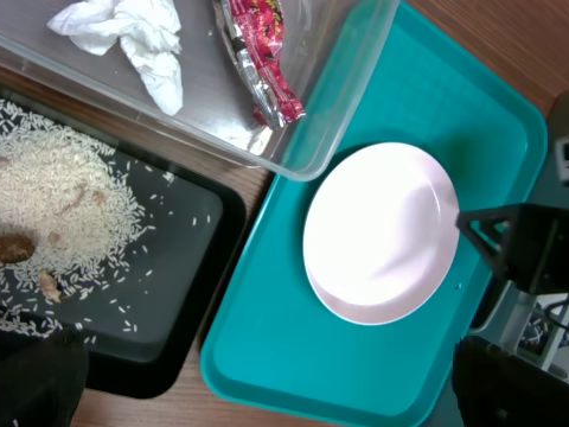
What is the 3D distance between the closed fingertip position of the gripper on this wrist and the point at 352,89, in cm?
21.2

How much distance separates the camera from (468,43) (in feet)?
1.382

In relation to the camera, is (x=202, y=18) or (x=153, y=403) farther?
(x=153, y=403)

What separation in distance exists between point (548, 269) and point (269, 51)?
273 millimetres

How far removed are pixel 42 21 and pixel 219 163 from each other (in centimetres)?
16.5

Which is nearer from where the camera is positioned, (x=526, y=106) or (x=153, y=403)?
(x=153, y=403)

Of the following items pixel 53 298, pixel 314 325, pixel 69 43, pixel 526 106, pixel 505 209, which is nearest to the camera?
pixel 69 43

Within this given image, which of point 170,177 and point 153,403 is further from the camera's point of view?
point 153,403

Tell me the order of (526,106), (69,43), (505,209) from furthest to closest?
(526,106) > (505,209) > (69,43)

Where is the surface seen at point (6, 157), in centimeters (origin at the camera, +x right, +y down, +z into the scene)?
(-20.2, -4.1, 27.1)

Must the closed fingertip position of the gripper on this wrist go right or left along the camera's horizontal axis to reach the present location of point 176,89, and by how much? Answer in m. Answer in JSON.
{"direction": "left", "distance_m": 0.080}

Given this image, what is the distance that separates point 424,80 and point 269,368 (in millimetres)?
335

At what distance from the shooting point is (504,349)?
1.380ft

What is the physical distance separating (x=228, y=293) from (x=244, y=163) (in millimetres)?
117

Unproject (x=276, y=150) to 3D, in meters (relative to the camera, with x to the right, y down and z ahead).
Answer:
(-0.007, -0.057, 0.344)

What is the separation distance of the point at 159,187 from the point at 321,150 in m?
0.141

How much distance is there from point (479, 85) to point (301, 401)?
39.2 cm

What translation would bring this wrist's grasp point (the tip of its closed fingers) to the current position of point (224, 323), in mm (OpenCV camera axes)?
(-52, 69, 263)

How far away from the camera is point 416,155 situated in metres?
0.402

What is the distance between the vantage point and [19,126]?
0.271 meters

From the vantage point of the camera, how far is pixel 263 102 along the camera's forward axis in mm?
304

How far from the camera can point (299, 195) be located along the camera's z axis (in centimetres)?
36.8

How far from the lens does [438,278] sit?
43.4 centimetres

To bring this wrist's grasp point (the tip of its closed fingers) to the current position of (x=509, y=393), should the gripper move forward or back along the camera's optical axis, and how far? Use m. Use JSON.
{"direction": "back", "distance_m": 0.020}

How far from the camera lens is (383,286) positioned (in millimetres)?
420

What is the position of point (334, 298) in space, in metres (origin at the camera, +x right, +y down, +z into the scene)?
(0.051, 0.086, 0.394)

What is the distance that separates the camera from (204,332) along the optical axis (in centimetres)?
35.0
